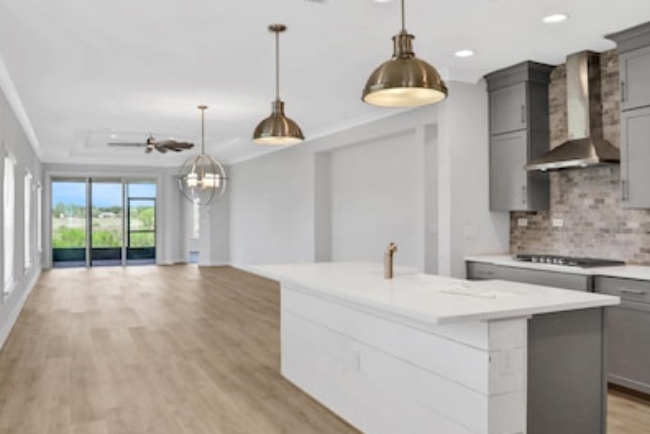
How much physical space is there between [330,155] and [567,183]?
176 inches

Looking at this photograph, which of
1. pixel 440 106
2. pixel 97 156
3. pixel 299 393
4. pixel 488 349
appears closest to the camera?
pixel 488 349

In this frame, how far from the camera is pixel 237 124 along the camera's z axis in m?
8.07

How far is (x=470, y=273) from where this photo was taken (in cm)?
518

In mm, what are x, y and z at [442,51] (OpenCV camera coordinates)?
(980, -1388, 4588)

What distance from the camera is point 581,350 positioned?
2.60 meters

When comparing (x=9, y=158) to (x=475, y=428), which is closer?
(x=475, y=428)

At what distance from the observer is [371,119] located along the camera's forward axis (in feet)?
23.1

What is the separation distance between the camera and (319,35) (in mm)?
4093

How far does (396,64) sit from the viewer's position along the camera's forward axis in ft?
8.18

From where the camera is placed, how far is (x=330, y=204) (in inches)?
351

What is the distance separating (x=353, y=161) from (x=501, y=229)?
10.4ft

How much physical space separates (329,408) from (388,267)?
991 mm

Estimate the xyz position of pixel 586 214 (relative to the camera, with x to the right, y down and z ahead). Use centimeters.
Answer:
(228, -2, 483)

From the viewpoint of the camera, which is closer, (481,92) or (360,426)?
(360,426)

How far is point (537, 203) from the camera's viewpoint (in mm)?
5103

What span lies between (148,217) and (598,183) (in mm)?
11045

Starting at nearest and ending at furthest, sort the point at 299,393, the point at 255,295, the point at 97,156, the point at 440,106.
the point at 299,393 < the point at 440,106 < the point at 255,295 < the point at 97,156

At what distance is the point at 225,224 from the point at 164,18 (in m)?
9.63

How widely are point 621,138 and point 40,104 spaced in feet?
20.0

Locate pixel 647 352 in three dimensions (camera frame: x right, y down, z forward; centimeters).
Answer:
(216, 91, 373)

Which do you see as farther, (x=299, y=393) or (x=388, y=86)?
(x=299, y=393)

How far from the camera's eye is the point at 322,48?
14.5ft
